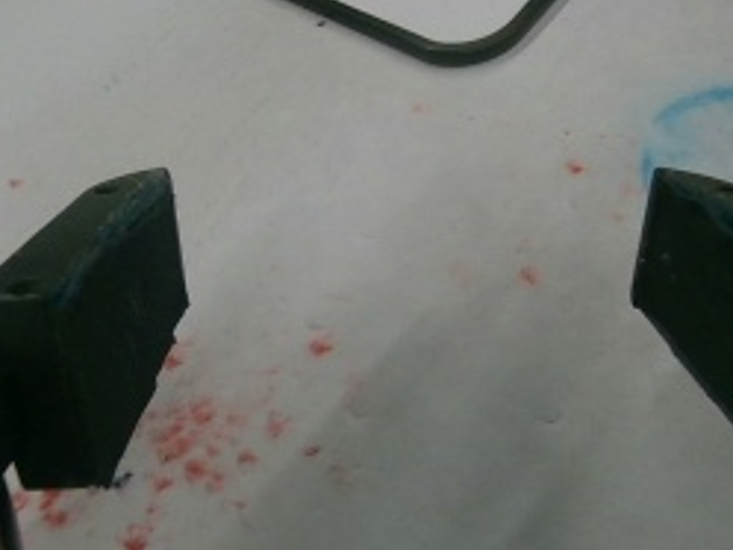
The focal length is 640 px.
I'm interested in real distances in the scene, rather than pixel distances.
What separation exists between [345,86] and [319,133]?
0.016 meters

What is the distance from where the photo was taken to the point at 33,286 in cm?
7.4

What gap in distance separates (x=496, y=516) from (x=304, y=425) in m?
0.040

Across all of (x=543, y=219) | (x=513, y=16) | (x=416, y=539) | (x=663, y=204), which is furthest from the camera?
(x=513, y=16)

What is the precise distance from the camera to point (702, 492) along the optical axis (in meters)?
0.109

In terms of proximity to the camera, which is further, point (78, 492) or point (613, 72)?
point (613, 72)

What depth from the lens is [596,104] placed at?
14.9 cm

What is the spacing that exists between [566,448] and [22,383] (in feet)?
0.292

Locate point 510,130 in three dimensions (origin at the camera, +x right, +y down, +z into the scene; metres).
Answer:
(0.034, -0.034, 0.150)

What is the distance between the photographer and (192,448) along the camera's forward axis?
130 mm

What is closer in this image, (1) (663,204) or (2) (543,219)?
(1) (663,204)

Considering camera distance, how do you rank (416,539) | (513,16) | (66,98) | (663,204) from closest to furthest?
(663,204) → (416,539) → (513,16) → (66,98)

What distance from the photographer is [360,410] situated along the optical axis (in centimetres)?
12.7

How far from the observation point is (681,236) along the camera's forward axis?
9.1 cm

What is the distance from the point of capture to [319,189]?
0.502 ft

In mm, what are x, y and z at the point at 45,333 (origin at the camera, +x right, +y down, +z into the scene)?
(-36, 7, 73)

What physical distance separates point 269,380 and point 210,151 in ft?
0.215

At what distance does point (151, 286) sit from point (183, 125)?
0.087 metres

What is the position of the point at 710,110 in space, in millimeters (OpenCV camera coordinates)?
(78, -38, 142)

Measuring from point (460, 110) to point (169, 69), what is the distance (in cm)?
8.6

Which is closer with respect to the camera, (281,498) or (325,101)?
(281,498)

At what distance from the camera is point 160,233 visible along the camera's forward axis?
100 mm

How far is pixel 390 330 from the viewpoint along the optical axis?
13.3cm
